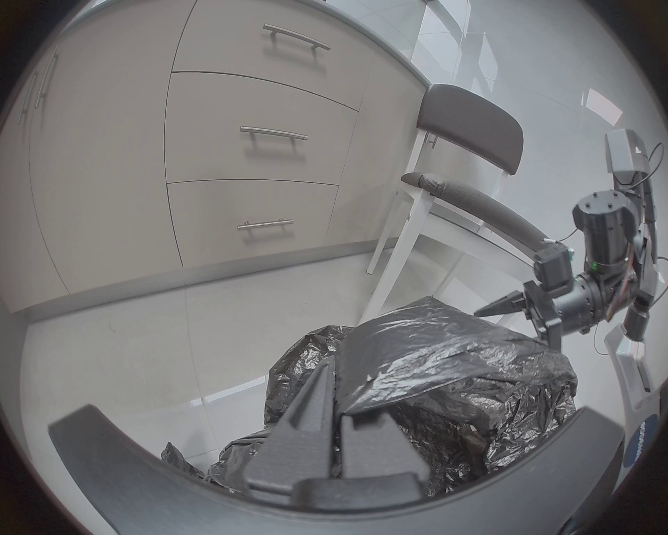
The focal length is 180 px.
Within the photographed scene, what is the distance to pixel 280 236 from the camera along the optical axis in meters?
0.520

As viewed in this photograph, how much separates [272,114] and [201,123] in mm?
150

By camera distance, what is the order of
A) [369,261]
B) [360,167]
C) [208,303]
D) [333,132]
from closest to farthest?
[333,132] < [208,303] < [360,167] < [369,261]

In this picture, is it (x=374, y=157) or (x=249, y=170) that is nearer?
(x=249, y=170)

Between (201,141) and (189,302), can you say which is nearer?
(201,141)

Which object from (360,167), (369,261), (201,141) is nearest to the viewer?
(201,141)

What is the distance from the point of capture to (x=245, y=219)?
42.5 centimetres

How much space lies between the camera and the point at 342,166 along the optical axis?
19.26 inches

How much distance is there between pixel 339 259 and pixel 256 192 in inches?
19.31

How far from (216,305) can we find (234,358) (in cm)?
17.9

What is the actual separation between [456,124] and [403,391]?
2.307 ft

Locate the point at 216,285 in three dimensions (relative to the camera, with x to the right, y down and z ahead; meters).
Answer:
(-0.379, 0.054, 0.519)

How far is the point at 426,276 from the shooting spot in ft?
2.969

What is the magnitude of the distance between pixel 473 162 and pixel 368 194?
2.472 feet

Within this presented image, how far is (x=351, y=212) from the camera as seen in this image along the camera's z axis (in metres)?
0.631

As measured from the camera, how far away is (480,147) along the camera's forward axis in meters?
0.410

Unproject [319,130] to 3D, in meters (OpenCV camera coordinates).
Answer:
(-0.034, -0.345, 0.382)

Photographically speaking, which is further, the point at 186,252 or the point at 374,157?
the point at 374,157

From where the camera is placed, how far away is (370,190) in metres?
0.617

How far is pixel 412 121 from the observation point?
1.669ft

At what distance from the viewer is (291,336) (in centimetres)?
45.7

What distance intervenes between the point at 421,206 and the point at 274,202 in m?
0.354

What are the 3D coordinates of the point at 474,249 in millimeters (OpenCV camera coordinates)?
(252, -34, 272)
